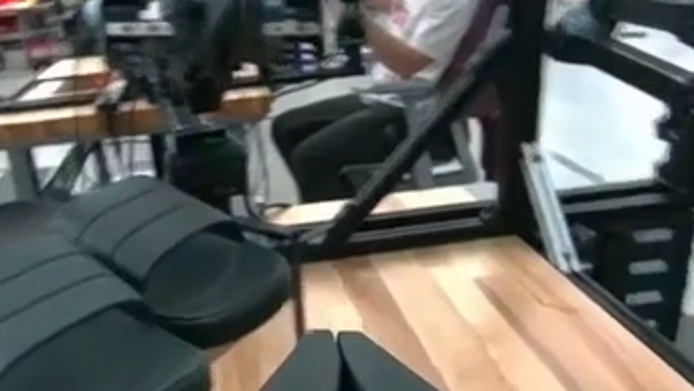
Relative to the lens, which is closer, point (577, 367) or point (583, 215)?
point (577, 367)

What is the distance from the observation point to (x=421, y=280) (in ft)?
2.378

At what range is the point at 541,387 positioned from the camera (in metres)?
0.540

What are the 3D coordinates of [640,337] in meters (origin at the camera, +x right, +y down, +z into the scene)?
(0.264, 0.130, 0.609)

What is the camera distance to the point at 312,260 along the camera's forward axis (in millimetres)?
784

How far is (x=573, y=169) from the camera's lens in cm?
369.4

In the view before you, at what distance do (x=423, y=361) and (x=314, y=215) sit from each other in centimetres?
37.0

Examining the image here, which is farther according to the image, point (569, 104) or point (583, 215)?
point (569, 104)

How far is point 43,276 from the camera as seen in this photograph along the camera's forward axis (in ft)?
0.977

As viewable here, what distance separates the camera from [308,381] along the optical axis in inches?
3.22

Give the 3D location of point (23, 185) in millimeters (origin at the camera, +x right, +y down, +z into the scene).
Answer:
(-915, -30, 1780)

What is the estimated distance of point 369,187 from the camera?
0.776m

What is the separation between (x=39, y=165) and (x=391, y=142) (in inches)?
44.28

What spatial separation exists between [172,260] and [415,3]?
194.9 centimetres

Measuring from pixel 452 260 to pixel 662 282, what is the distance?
1.008 ft

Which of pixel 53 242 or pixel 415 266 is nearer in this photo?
pixel 53 242

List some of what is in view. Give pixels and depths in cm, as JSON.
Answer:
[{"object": "black slides", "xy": [69, 315], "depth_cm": 27.9}]

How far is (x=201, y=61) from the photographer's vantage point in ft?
1.746
